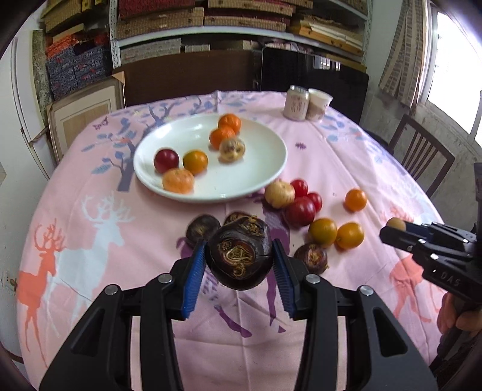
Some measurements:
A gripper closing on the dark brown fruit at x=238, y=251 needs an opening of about 4.0 cm.
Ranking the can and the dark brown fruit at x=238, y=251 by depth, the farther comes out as the can.
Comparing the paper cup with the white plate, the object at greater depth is the paper cup.
